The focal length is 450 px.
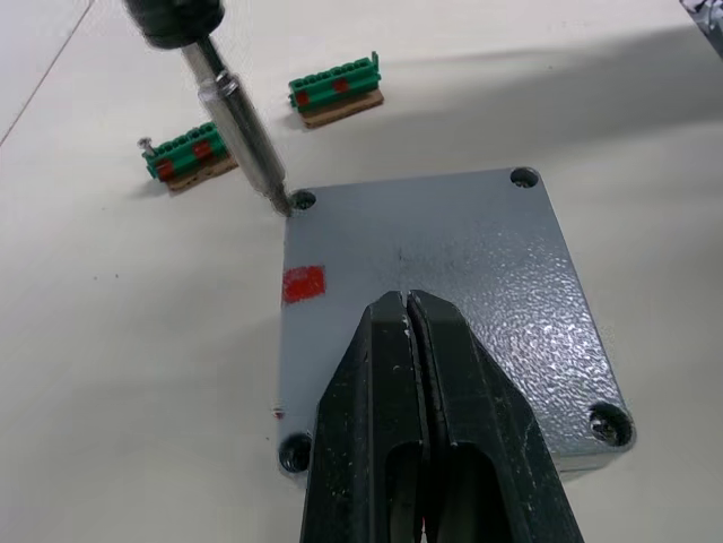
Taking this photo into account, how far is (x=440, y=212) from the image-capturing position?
0.119 meters

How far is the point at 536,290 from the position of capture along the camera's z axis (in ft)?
0.339

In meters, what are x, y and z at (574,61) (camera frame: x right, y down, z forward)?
(0.107, -0.106, 0.223)

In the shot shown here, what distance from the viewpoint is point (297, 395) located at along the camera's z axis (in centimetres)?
9.0

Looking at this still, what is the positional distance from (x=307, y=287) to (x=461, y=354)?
1.89 inches

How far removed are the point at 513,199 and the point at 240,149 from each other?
0.243 ft

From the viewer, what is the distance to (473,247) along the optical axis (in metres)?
0.111

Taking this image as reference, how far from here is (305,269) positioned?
10.9 centimetres

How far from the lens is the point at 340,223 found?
0.117 meters

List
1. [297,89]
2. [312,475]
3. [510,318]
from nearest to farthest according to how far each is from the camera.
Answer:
[312,475]
[510,318]
[297,89]

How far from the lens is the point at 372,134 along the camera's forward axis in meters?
0.207

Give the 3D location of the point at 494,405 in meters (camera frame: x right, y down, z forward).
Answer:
(0.018, 0.019, 0.062)

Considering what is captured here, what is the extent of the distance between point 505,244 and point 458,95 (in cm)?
13.0

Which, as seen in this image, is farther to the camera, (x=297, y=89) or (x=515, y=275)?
(x=297, y=89)

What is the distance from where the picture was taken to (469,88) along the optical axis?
21.7cm

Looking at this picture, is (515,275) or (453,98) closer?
(515,275)

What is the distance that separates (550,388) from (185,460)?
0.099m
